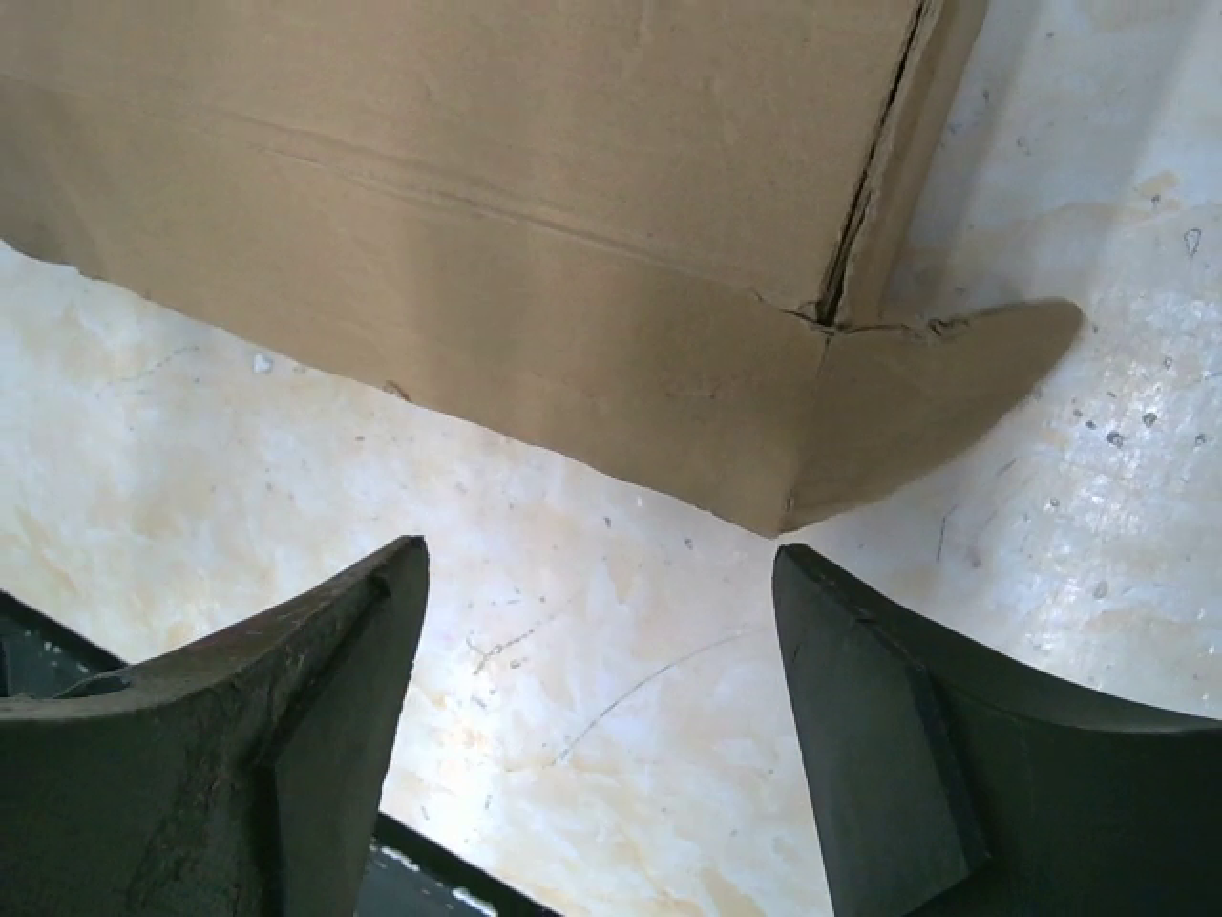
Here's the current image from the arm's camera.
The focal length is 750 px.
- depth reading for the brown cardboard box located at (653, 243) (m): 0.12
